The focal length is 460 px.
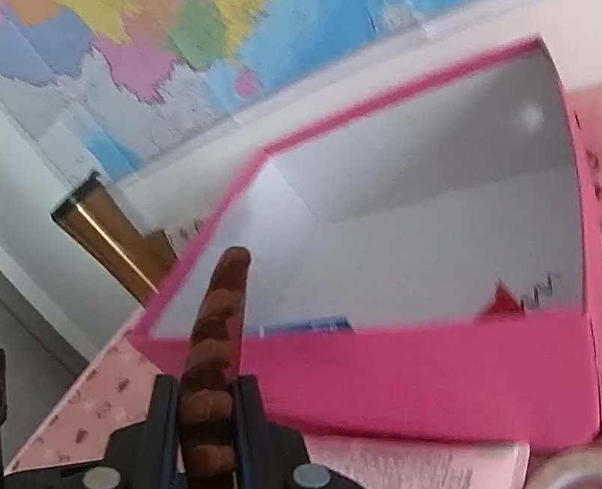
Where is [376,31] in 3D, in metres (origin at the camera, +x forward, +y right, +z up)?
(0.360, 0.071, 0.179)

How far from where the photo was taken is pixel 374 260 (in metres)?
0.394

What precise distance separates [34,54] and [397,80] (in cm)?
52.3

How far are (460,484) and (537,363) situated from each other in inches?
3.19

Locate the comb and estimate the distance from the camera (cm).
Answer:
(219, 395), 11.0 cm

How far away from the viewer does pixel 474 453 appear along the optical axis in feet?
0.641

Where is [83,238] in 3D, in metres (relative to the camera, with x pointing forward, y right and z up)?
(0.551, -0.280, 0.010)

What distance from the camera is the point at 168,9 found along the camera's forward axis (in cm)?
42.4

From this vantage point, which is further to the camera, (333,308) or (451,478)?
(333,308)

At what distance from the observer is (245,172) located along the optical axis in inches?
16.98

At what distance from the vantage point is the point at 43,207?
918 mm

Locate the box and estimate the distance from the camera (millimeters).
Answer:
(409, 373), 182 millimeters

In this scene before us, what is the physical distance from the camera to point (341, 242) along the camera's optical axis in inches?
17.63

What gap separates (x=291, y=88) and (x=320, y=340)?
0.314 m

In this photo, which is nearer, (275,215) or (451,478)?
(451,478)

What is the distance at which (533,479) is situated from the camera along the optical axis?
17.5 centimetres

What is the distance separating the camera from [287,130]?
1.577 ft

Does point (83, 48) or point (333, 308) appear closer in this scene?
point (333, 308)

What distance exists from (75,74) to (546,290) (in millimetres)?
609
